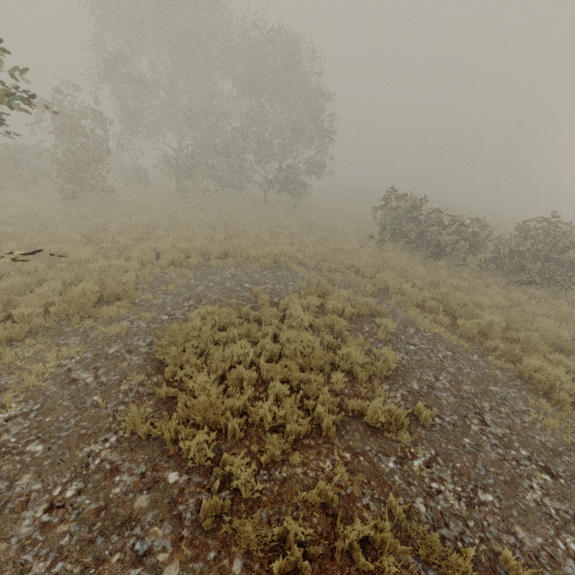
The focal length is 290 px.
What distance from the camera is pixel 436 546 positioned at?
352 cm

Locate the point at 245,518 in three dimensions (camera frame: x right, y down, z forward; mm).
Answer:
(-566, 3132, 3893)

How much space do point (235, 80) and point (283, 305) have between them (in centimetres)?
1871

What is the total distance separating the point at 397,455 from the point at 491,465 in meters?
1.71

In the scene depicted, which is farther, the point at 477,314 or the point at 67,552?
the point at 477,314

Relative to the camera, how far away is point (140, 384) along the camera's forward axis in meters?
5.77

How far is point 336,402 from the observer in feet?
18.6

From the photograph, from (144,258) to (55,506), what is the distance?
8.70m

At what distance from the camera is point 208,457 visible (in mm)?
4594

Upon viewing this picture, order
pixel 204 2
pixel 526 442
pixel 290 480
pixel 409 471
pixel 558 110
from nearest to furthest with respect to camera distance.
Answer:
pixel 290 480, pixel 409 471, pixel 526 442, pixel 204 2, pixel 558 110

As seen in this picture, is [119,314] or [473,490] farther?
[119,314]

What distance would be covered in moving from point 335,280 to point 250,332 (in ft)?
17.8

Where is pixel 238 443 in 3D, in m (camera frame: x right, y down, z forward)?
(-0.83, 2.65, 4.88)

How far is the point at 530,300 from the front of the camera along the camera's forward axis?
473 inches

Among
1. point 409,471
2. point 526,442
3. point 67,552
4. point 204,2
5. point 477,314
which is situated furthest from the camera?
point 204,2

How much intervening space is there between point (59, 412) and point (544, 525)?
7.93 m

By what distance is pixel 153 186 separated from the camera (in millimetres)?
27125

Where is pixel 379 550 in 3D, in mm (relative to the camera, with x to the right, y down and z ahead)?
(1204, 3437, 3760)

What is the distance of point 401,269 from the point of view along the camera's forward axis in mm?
12828

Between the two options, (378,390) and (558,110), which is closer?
(378,390)

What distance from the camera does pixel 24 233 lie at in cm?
1133

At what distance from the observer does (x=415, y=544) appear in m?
3.70
